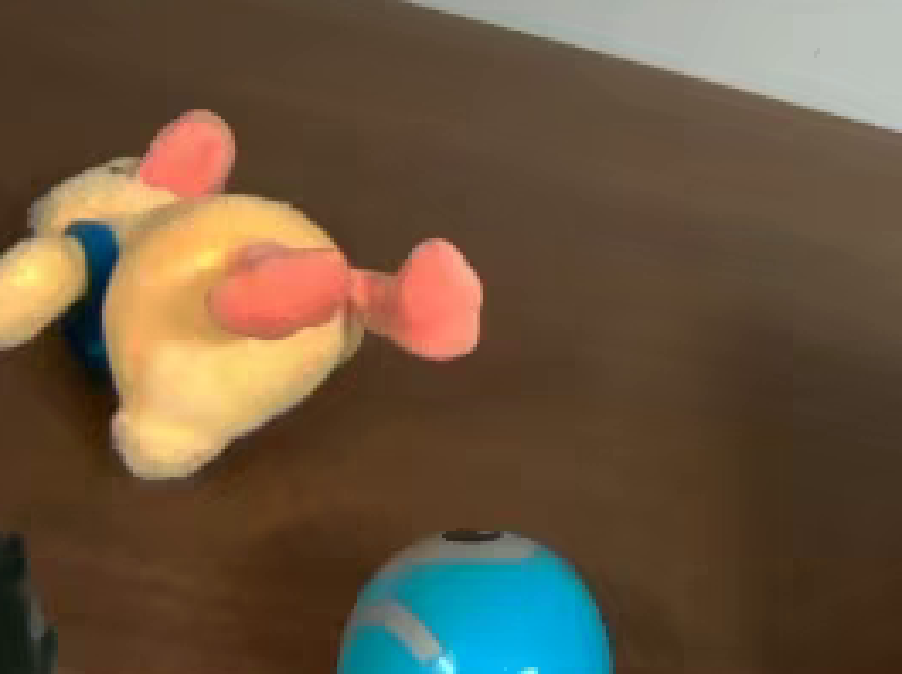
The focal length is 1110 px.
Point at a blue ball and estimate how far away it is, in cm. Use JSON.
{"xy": [474, 645], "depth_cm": 21.6}
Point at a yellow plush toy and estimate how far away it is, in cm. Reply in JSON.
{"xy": [202, 291], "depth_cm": 27.7}
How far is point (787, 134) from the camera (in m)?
0.587
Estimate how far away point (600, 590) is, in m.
0.305
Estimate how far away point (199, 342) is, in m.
0.277
